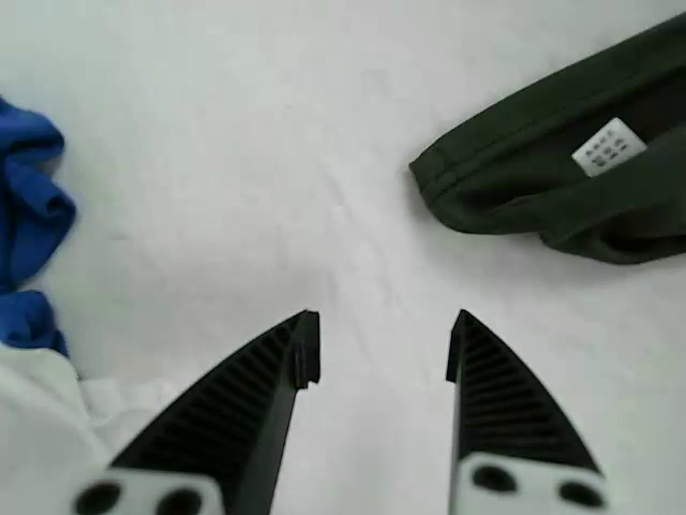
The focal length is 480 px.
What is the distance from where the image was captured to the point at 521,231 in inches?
6.65

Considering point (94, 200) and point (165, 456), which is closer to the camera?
point (165, 456)

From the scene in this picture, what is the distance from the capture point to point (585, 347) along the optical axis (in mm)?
176

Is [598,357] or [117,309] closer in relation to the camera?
[598,357]

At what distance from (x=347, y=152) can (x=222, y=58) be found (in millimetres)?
63

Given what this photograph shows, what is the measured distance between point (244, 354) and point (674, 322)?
15.0 cm

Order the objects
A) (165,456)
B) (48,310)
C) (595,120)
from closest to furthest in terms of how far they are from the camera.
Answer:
(165,456)
(595,120)
(48,310)

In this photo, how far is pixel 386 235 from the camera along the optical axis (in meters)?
0.186

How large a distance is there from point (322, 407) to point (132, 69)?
15.8cm

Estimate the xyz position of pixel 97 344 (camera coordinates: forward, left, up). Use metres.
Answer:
(0.214, 0.108, -0.038)

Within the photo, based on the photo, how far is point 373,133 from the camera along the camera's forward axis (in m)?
0.183

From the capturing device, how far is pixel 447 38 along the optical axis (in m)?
0.175

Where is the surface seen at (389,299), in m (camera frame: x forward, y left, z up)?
(0.188, -0.018, -0.016)

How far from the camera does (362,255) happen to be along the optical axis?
18.8 cm

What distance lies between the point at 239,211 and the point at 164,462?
0.127 m

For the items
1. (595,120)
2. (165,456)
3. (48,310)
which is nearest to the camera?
(165,456)

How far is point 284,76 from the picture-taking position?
0.614ft

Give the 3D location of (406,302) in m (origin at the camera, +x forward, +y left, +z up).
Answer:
(0.187, -0.025, -0.017)

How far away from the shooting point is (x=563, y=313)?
0.176 metres

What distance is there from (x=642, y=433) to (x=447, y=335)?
0.077 meters

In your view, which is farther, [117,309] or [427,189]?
[117,309]

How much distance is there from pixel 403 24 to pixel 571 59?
0.060m

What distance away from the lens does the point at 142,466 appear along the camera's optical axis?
0.261 feet
